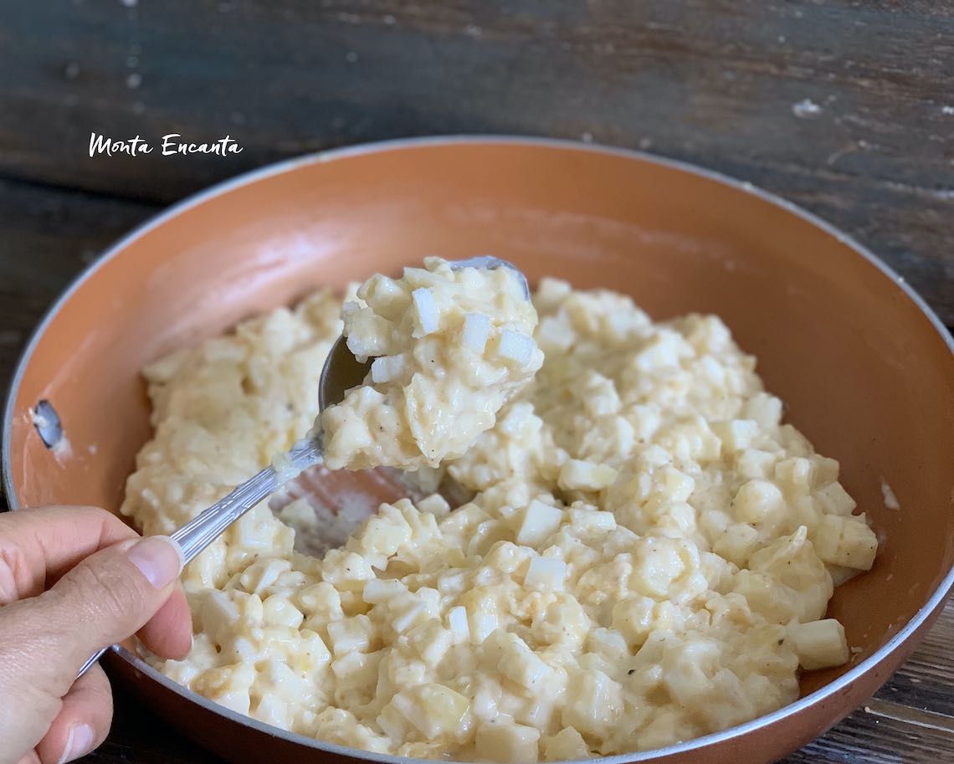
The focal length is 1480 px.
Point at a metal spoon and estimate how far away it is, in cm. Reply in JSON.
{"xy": [298, 454], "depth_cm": 37.5}
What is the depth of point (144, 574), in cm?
32.3
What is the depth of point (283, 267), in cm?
48.3
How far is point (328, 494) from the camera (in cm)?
43.2
